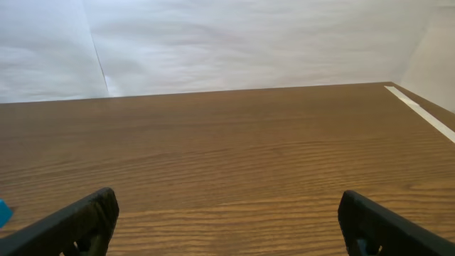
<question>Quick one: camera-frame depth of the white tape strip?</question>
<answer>0.480 m</answer>
